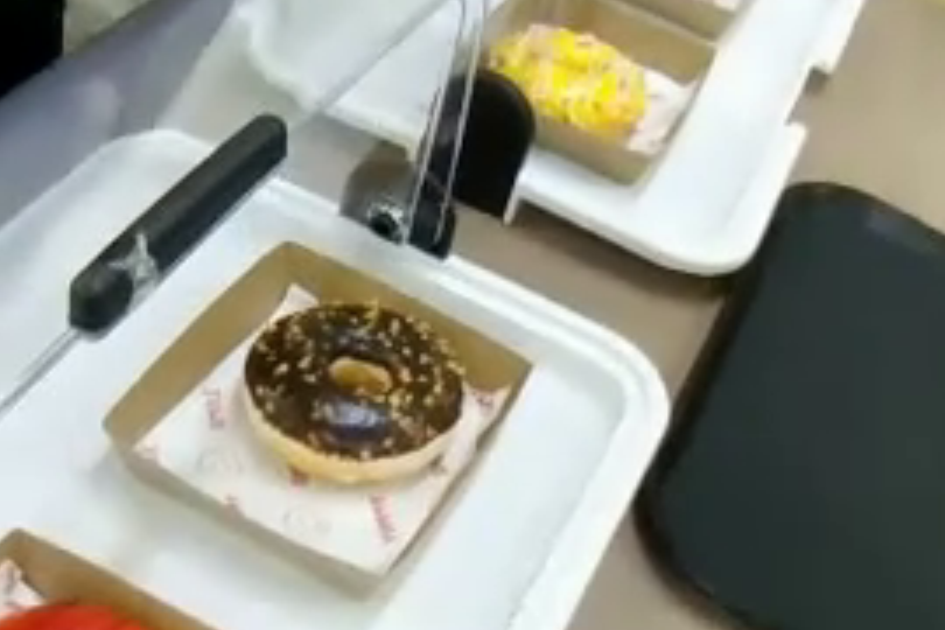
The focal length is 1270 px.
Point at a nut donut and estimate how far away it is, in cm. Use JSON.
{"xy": [358, 386], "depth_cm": 53.1}
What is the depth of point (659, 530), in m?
0.53
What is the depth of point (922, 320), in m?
0.66
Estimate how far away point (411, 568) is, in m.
0.51
